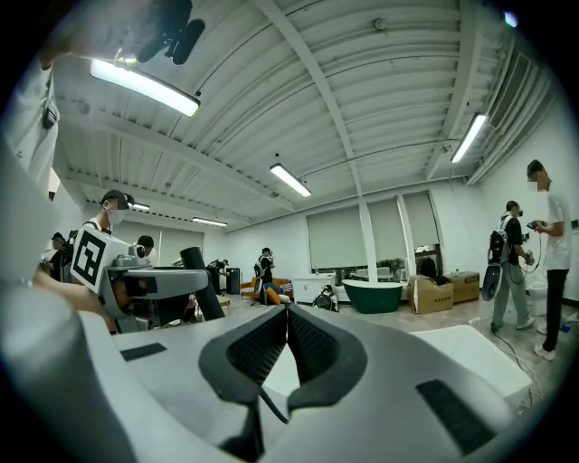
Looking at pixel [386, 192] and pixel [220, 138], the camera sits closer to pixel [220, 138].
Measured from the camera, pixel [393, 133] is 1.44m away.
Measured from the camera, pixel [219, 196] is 3.06m away.
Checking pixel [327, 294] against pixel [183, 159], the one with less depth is pixel [183, 159].
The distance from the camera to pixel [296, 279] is 3.29m.
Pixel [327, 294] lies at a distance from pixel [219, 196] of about 3.21m.
